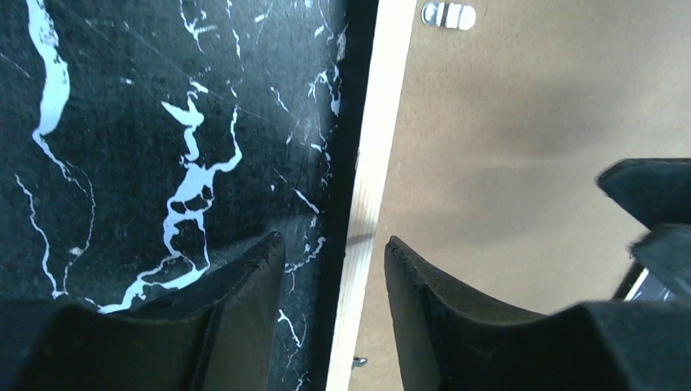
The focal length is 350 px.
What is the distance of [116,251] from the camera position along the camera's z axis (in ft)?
0.436

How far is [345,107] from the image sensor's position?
0.144 meters

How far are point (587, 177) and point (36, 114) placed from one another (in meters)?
0.284

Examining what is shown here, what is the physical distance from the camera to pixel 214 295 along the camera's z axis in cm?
8.2

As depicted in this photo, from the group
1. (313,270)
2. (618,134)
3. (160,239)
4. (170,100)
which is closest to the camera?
(170,100)

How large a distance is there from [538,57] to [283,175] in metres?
0.130

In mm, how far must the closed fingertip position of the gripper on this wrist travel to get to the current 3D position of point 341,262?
22

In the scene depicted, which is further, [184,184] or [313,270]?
[313,270]

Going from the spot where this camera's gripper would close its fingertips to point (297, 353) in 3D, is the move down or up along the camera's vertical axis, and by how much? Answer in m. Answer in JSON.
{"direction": "down", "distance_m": 0.072}

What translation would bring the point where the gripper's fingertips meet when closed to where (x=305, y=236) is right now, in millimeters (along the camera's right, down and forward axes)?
(-14, 0, 18)

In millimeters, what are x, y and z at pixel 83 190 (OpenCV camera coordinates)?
(-87, -3, 119)

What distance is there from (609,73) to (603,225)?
0.443ft

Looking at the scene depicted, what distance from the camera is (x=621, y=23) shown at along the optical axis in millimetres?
173

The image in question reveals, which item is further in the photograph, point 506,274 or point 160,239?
point 506,274

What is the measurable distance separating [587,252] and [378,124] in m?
0.246

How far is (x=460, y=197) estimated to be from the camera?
18.7 centimetres

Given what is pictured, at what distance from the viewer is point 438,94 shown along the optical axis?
0.488 feet

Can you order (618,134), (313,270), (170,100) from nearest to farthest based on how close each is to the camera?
(170,100) < (313,270) < (618,134)

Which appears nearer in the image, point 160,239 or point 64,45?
point 64,45

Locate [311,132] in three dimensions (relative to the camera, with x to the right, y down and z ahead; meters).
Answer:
(-0.011, -0.027, 0.143)

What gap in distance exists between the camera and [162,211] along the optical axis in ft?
0.437

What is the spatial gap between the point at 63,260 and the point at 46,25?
0.079 meters

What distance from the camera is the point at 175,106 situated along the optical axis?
11.8 centimetres

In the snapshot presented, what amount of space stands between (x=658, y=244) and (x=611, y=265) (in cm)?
28.0

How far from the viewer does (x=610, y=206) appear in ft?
0.866

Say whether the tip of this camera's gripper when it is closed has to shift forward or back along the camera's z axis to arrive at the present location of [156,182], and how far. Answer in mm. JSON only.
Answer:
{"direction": "back", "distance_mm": 22}

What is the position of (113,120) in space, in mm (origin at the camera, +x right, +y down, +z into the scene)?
(-73, -25, 113)
